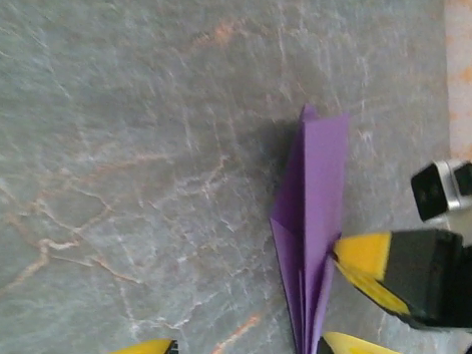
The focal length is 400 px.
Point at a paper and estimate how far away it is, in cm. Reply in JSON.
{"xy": [309, 203], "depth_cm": 25.2}
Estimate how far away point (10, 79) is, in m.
0.138
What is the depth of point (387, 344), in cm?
40.2
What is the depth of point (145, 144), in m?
0.182
